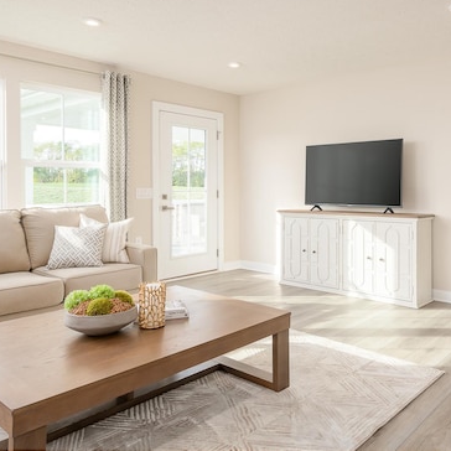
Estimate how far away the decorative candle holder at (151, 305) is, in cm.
215.6
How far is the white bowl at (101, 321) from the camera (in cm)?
196.3
